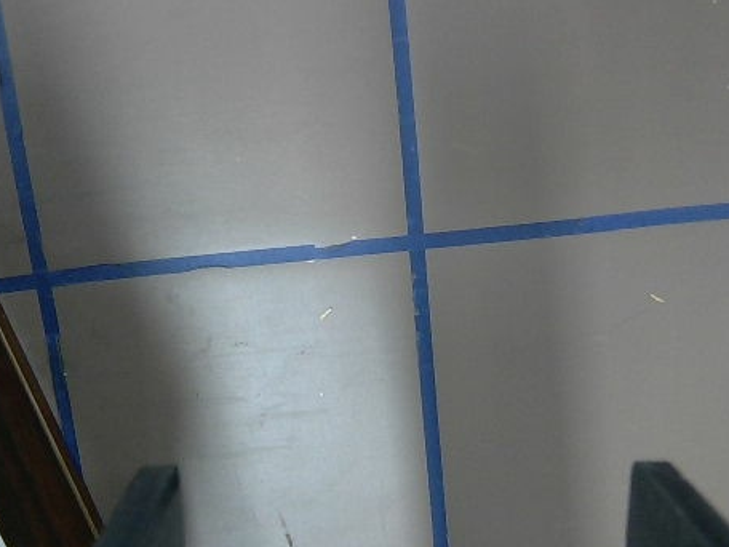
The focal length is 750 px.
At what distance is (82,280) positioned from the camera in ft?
1.542

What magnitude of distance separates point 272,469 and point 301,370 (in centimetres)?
7.1

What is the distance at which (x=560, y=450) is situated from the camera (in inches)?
19.08

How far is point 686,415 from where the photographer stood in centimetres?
48.0

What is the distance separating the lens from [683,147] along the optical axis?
453 millimetres

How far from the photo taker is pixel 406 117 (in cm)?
45.3

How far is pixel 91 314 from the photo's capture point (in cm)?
47.3

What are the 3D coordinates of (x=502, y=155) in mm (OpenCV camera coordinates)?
(83, -71, 456)

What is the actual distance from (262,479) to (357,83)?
0.852 ft

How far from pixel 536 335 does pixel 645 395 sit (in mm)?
81

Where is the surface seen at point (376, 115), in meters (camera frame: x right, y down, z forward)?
(0.007, -0.094, 0.453)

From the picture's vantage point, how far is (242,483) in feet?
1.609

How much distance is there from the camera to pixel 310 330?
1.555 ft

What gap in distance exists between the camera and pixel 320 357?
0.477 metres

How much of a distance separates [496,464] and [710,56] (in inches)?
11.02

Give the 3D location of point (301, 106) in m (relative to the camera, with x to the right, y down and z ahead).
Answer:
(-0.038, -0.100, 0.452)

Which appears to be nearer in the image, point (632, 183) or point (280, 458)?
point (632, 183)

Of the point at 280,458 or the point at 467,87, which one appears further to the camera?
the point at 280,458

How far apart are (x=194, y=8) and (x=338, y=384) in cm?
24.5

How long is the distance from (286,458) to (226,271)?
0.129m
